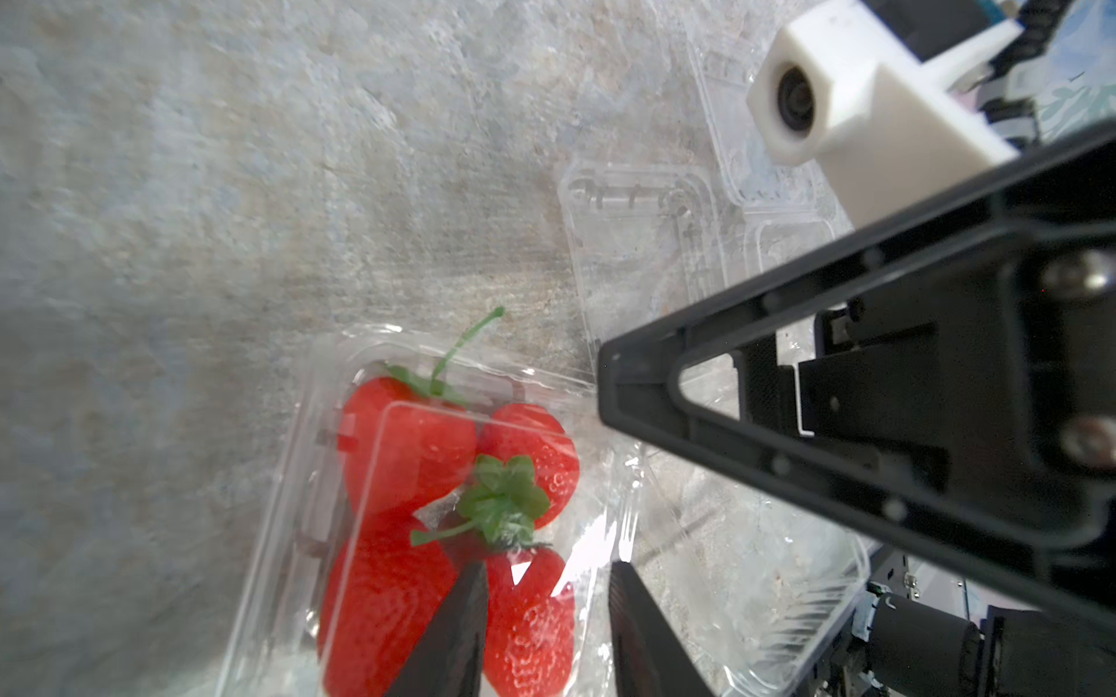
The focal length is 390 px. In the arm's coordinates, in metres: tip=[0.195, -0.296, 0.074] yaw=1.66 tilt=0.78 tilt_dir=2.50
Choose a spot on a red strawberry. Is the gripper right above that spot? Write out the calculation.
Red strawberry: pixel (401, 577)
Spot straight below the gripper: (502, 542)
Error right in the picture ≈ -0.028 m
Error up in the picture ≈ -0.002 m
Picture right, in the arm's axes = (cos(yaw), sin(yaw)) = (cos(1.66), sin(1.66)) = (-0.089, 0.996)
Picture up, in the arm's axes = (-sin(yaw), cos(yaw)) = (-0.996, -0.089)
Move = error right × picture right + error up × picture up = -0.028 × (-0.089, 0.996) + (-0.002) × (-0.996, -0.089) = (0.004, -0.028) m
New position = tip + move = (0.195, -0.296) + (0.004, -0.028) = (0.199, -0.324) m
Distance to move = √(0.004² + (-0.028)²) = 0.028 m
Lined up (within 0.02 m)? 0.028 ≥ 0.02, so no
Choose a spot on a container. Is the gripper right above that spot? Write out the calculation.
Container: pixel (339, 369)
Spot straight below the gripper: (502, 542)
Error right in the picture ≈ -0.042 m
Error up in the picture ≈ 0.049 m
Picture right, in the arm's axes = (cos(yaw), sin(yaw)) = (cos(1.66), sin(1.66)) = (-0.089, 0.996)
Picture up, in the arm's axes = (-sin(yaw), cos(yaw)) = (-0.996, -0.089)
Move = error right × picture right + error up × picture up = -0.042 × (-0.089, 0.996) + 0.049 × (-0.996, -0.089) = (-0.045, -0.046) m
New position = tip + move = (0.195, -0.296) + (-0.045, -0.046) = (0.150, -0.342) m
Distance to move = √((-0.045)² + (-0.046)²) = 0.064 m
Lined up (within 0.02 m)? 0.064 ≥ 0.02, so no
